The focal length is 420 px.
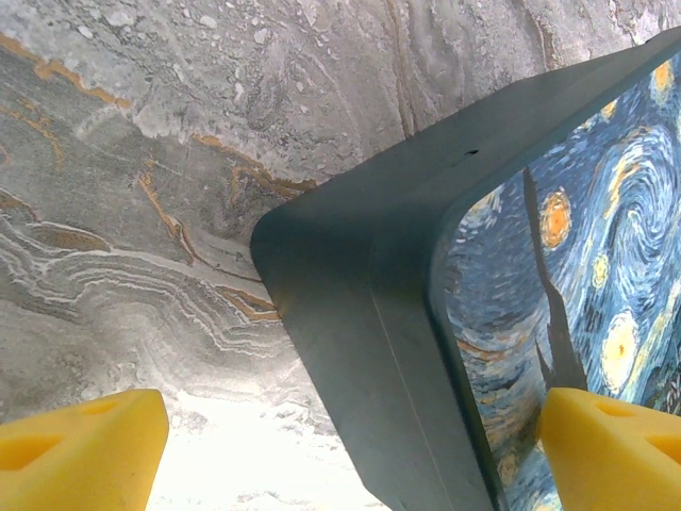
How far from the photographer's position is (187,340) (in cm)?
11.9

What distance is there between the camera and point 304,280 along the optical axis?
103 mm

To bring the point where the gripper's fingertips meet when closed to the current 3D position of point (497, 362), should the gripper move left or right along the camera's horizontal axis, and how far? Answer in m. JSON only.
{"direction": "right", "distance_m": 0.028}

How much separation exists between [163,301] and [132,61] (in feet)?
0.206

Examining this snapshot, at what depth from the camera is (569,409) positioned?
3.19 inches

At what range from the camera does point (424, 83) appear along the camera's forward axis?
6.57 inches

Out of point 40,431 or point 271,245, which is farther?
point 271,245

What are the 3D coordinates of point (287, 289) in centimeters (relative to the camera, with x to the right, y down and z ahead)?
(-1.6, 0.9, 11.6)

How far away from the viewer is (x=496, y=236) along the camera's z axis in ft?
0.251

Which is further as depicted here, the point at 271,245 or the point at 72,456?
the point at 271,245

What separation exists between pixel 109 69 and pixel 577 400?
13.0cm

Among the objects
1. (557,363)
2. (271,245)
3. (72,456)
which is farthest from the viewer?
(271,245)

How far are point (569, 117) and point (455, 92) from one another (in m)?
0.096

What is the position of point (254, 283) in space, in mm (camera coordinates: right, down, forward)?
(-28, 9, 130)

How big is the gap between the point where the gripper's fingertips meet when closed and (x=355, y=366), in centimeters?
1.3

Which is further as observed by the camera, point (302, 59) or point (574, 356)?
point (302, 59)

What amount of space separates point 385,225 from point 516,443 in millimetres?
54

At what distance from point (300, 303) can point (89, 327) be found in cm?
5.3

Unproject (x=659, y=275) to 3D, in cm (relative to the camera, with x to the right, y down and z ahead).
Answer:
(9.9, 0.6, 13.0)

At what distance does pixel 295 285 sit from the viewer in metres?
0.110

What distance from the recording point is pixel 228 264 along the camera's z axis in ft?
0.407

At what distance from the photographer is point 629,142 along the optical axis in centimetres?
10.6

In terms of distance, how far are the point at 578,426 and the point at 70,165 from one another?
124mm

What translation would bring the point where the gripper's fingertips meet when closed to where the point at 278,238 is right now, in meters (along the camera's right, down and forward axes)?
(-0.019, -0.040, 0.018)

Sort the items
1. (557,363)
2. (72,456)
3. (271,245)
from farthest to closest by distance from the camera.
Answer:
1. (271,245)
2. (557,363)
3. (72,456)

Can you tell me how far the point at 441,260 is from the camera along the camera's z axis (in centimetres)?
6.9

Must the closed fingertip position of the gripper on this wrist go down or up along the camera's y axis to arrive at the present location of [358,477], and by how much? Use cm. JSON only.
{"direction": "down", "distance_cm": 5.1}
